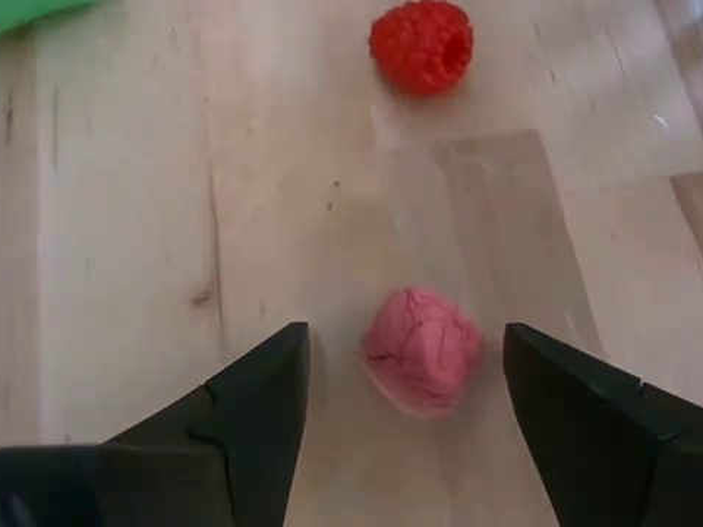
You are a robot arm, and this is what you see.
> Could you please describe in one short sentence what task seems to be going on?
The gripper seems to be about to pick up the lumpy pink object.
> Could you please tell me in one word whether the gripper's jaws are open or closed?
Open
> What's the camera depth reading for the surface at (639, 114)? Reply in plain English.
Roughly 0.125 metres.
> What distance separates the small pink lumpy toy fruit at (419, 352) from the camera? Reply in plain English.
Estimated at 0.093 metres.
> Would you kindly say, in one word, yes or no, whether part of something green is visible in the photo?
Yes
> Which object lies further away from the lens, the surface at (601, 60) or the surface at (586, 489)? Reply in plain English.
The surface at (601, 60) is more distant.
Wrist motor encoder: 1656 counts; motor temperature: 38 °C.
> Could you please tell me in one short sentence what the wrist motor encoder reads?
The wrist motor encoder reads 1656 counts.
